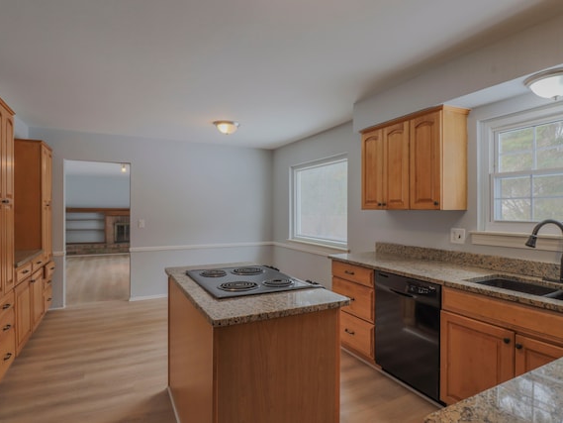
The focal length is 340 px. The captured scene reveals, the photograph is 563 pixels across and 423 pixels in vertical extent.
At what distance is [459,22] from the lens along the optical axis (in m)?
1.87

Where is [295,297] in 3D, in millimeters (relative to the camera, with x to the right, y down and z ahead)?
(70, 435, 1699)

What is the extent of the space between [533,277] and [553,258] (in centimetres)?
17

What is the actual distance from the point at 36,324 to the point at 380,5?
4.21m

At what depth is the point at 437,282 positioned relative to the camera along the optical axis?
2.16 m

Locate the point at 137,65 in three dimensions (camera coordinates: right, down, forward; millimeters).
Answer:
(-1060, -1068, 2485)

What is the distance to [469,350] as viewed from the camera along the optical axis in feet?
6.52

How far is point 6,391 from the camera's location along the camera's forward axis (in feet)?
8.15

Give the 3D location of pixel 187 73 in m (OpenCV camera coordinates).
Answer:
(-0.73, -1.07, 2.63)

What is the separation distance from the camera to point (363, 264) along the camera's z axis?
2.77m

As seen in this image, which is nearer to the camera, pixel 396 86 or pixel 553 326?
pixel 553 326

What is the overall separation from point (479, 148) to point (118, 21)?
2.60m

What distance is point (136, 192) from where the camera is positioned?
4.90m

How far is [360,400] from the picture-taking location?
7.69 ft

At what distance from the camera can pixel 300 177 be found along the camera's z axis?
17.4ft

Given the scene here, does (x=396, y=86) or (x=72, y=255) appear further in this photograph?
(x=72, y=255)

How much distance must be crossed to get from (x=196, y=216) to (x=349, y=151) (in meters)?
2.63

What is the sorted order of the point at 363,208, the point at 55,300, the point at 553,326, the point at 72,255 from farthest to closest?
the point at 72,255 → the point at 55,300 → the point at 363,208 → the point at 553,326

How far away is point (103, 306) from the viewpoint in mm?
4595

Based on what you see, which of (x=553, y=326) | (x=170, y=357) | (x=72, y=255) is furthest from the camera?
(x=72, y=255)

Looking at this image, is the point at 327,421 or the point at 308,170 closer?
the point at 327,421

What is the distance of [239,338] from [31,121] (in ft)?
13.7

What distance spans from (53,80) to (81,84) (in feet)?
0.64
